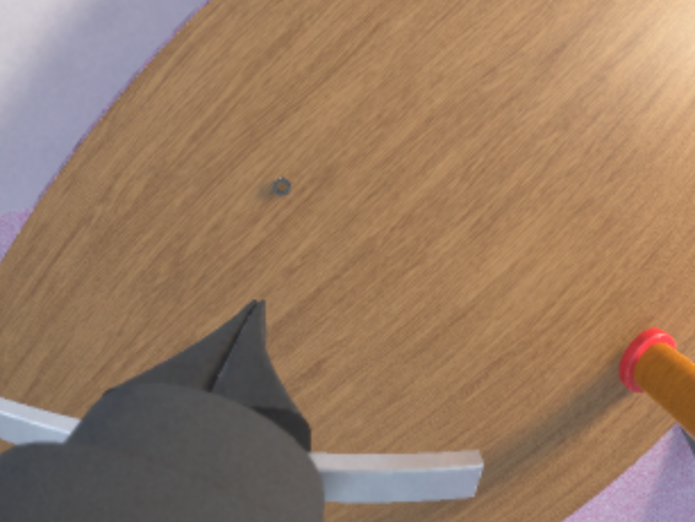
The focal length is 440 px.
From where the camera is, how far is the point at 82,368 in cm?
46.1

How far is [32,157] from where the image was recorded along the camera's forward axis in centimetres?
91.3

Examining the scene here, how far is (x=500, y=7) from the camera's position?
0.366 meters

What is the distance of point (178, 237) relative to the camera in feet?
1.374

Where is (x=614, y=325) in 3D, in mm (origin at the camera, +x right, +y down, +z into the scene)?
(330, 88, 477)

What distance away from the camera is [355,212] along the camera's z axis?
16.53 inches

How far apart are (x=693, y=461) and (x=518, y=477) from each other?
2084 millimetres

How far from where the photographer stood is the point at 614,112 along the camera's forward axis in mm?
401

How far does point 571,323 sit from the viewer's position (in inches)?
18.53

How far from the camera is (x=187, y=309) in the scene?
1.450 ft

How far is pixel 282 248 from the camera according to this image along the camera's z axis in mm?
427

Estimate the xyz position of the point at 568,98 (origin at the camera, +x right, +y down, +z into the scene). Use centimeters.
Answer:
(23.2, -16.3, 39.5)

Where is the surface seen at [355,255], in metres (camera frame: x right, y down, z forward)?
(0.008, -0.006, 0.432)
